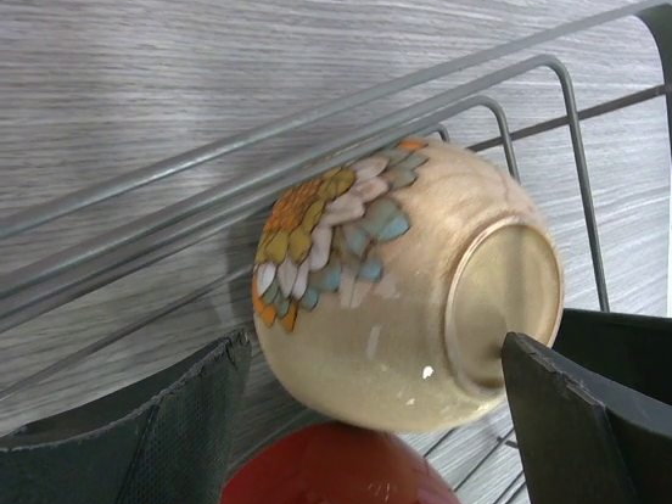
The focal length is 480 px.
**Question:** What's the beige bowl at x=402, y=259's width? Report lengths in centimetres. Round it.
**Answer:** 10 cm

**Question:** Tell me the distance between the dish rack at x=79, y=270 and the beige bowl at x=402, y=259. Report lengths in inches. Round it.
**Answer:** 4 in

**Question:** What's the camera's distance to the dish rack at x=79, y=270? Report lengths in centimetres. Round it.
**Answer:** 15 cm

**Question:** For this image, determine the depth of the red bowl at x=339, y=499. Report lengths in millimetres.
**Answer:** 148 mm

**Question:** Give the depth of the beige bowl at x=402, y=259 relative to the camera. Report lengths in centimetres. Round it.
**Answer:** 13 cm

